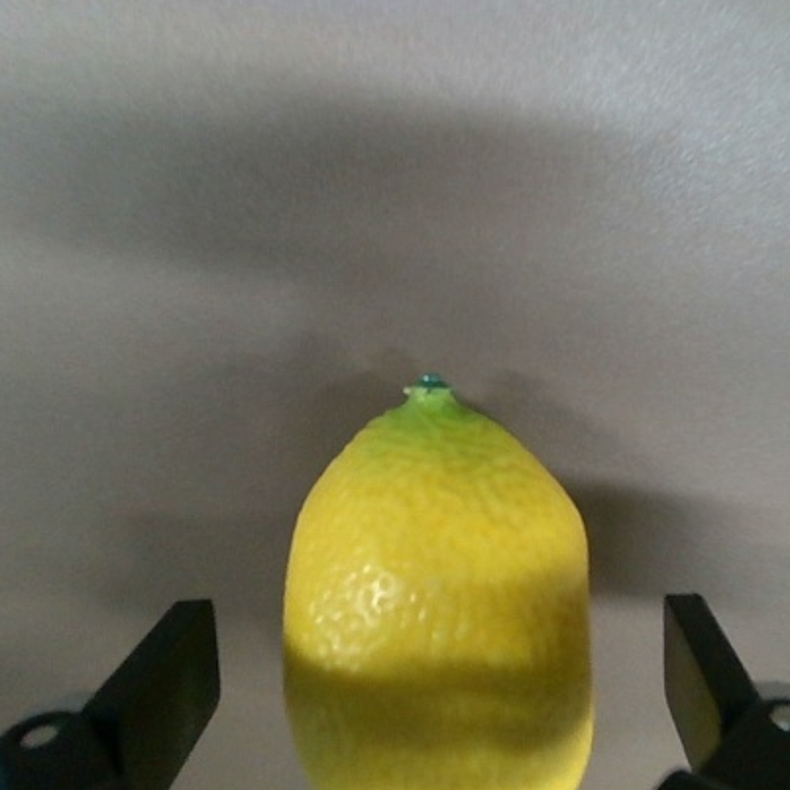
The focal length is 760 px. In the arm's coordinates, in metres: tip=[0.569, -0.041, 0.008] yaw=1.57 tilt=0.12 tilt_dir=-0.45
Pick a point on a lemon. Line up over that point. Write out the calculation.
Lemon: pixel (437, 665)
Going straight down, the gripper lands at: (441, 606)
Offset right in the image ~ 0.004 m
Offset up in the image ~ 0.018 m, after correcting for the viewing angle (in raw pixels, the point is below the landing spot)
Image right, in the arm's axes = (cos(yaw), sin(yaw)) = (cos(1.57), sin(1.57)) = (0.001, 1.000)
Image up, in the arm's axes = (-sin(yaw), cos(yaw)) = (-1.000, 0.001)
Move = offset right * image right + offset up * image up = 0.004 * (0.001, 1.000) + 0.018 * (-1.000, 0.001) = (-0.018, 0.004) m
New position = tip + move = (0.569, -0.041) + (-0.018, 0.004) = (0.551, -0.037) m
Length of the move = sqrt((-0.018)**2 + 0.004**2) = 0.018 m
Lined up to begin with (within 0.02 m)? 0.018 < 0.02, so yes
